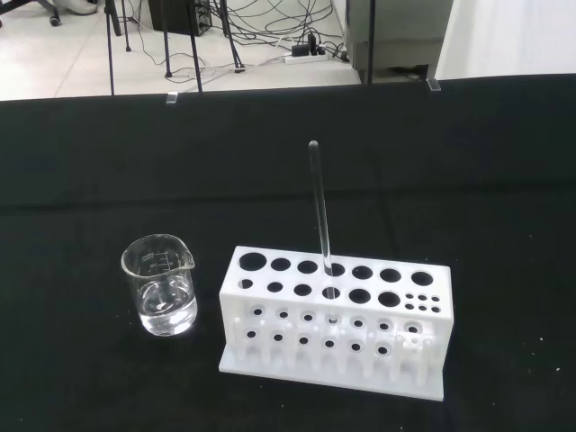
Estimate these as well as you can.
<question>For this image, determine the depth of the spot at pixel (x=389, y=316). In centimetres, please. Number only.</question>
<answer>52.5</answer>
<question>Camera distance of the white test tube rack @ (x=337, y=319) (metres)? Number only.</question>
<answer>0.540</answer>
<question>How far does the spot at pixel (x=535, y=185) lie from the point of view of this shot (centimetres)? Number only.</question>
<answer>80.4</answer>
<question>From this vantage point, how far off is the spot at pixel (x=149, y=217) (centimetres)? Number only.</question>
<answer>77.6</answer>
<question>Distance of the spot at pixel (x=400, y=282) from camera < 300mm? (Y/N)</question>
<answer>N</answer>
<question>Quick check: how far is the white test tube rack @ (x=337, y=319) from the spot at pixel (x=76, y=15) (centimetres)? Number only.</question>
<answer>343.0</answer>
